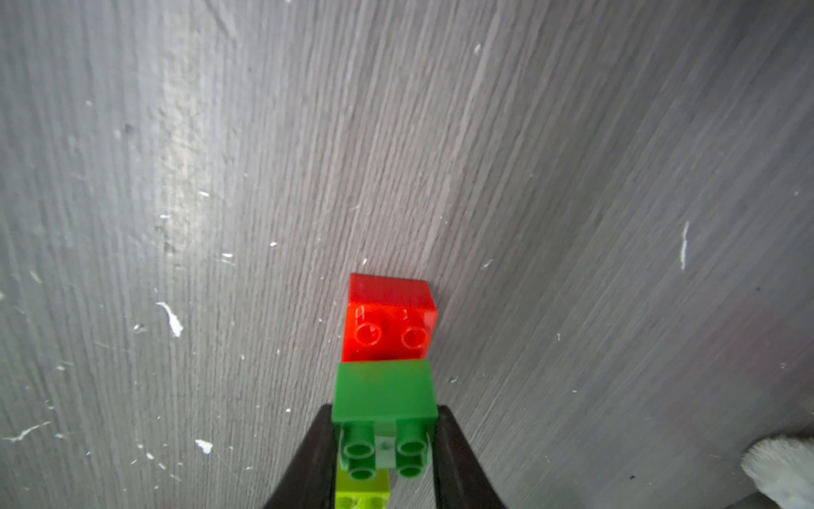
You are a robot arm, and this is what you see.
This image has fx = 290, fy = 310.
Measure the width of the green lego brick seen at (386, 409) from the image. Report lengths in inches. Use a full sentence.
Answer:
To grasp the green lego brick seen at (386, 409), the gripper must open about 1.2 in.
